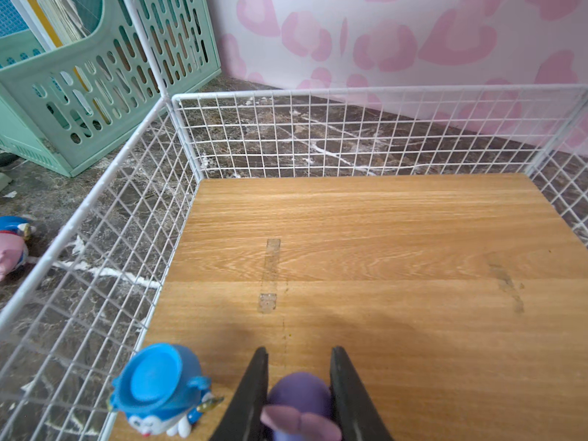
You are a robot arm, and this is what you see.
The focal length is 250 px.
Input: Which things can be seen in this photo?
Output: A wooden board, white wire mesh, a teal basket, small toys, gripper fingers and a pink patterned surface.
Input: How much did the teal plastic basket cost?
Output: The photo can't tell us what the basket cost.
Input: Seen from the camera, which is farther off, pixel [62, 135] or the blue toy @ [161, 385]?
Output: Of the two, pixel [62, 135] and the blue toy @ [161, 385], the farther is pixel [62, 135].
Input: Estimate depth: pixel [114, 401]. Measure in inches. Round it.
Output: Pixel [114, 401] lies at roughly 3 inches from the camera.
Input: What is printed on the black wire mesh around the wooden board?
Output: The wire mesh is white, with nothing printed on it.
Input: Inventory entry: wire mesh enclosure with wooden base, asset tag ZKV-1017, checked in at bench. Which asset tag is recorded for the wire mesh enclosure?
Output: ZKV-1017
